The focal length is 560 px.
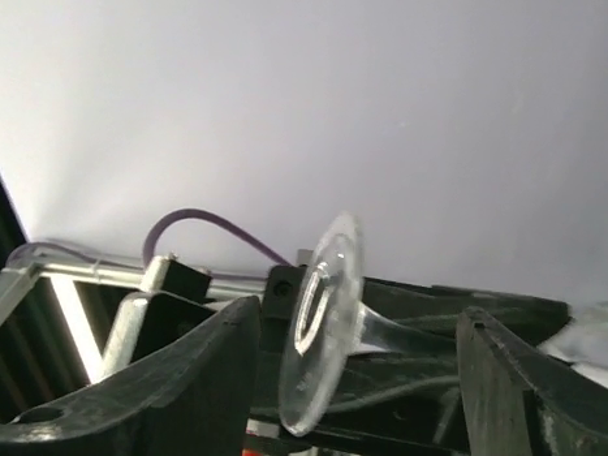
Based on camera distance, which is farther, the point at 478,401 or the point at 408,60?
the point at 408,60

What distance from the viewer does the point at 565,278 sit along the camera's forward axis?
0.709 m

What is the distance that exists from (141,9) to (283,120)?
17.9 centimetres

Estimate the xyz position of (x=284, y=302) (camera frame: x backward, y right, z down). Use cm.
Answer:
(-21.6, -0.7, 2.9)

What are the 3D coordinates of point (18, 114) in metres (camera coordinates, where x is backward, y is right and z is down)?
(-0.711, -0.335, -0.134)

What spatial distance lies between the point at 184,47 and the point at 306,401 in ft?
1.668

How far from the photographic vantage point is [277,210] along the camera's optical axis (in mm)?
727

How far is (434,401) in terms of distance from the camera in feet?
0.610

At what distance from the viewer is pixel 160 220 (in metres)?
0.770

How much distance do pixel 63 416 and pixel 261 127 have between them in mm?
599

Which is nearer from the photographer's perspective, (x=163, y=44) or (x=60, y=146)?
(x=163, y=44)

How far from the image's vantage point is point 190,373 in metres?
0.093

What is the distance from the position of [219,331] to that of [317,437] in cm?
11.8

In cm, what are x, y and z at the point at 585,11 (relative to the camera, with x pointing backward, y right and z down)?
(-50.8, 26.5, -20.5)

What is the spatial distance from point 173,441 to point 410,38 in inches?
21.18

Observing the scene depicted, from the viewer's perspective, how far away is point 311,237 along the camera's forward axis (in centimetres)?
74.6

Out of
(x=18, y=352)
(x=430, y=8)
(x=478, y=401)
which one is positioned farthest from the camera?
(x=18, y=352)

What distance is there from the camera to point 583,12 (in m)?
0.510

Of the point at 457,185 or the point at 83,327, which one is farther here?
the point at 83,327

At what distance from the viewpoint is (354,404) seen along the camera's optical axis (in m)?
0.190

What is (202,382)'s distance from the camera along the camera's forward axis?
9.8 cm

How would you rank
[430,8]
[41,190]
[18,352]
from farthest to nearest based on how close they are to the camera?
[18,352]
[41,190]
[430,8]

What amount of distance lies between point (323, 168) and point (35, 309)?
7.699 feet
